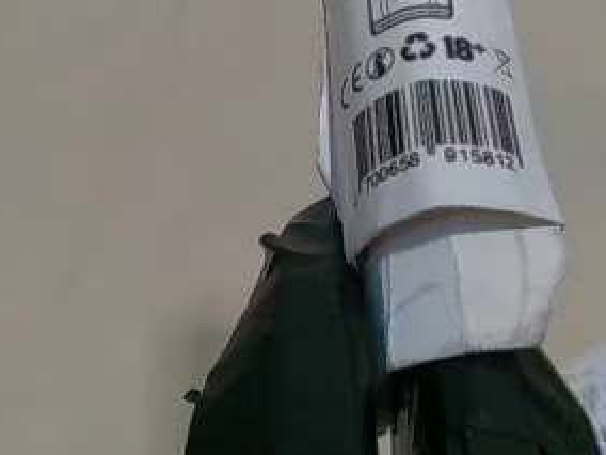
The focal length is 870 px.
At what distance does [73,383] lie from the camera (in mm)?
340

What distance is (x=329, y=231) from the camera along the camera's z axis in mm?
91

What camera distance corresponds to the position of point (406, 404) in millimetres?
75

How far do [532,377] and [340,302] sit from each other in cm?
1.7

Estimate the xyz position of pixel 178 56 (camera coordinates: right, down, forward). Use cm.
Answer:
(-7.7, -10.5, 52.3)

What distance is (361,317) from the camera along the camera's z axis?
78 millimetres

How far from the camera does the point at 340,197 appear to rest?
8.7 cm

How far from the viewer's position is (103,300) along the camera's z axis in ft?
1.224

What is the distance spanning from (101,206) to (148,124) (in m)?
0.070

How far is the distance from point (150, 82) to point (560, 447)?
45.5 cm

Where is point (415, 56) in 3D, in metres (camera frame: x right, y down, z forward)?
(0.012, -0.018, 0.088)

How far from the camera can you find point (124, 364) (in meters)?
0.349

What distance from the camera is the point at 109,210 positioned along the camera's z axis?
16.28 inches

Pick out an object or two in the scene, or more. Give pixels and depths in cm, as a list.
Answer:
- barcode [438, 127]: 8.2 cm
